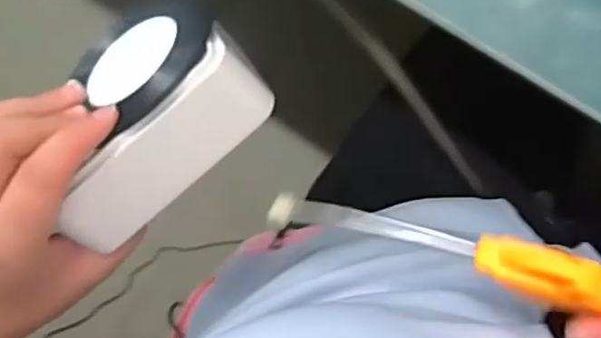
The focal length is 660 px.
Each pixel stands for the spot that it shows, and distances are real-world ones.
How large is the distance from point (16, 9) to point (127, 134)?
1.367 m

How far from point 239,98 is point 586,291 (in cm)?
19.6

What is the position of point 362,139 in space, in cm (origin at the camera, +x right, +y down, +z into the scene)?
(5.5, -2.6, 57.4)

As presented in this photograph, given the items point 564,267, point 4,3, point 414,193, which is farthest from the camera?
point 4,3

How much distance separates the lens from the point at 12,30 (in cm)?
155.5

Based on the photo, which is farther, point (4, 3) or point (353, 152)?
point (4, 3)

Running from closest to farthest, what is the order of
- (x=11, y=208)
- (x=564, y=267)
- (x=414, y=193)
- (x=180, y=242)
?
1. (x=564, y=267)
2. (x=11, y=208)
3. (x=414, y=193)
4. (x=180, y=242)

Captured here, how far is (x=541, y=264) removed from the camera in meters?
0.257

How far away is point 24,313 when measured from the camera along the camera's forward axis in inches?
13.94

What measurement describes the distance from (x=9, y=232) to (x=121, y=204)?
0.055 meters

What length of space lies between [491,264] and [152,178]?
0.603 feet

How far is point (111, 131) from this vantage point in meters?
0.331

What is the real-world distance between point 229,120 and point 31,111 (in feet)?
0.304

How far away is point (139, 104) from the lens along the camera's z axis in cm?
33.5

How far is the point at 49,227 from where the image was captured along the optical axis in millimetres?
329

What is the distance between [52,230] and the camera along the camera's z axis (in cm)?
33.4

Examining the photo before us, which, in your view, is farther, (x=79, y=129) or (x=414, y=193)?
(x=414, y=193)

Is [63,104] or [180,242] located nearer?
[63,104]

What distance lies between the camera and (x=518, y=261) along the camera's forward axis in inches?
10.37

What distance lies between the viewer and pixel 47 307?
1.192 feet

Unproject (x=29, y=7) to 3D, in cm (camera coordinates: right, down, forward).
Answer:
(-59.3, -35.7, 156.0)

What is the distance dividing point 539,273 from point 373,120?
32.9 centimetres

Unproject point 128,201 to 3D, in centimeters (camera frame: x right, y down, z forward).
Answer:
(-8.8, 1.7, 35.7)
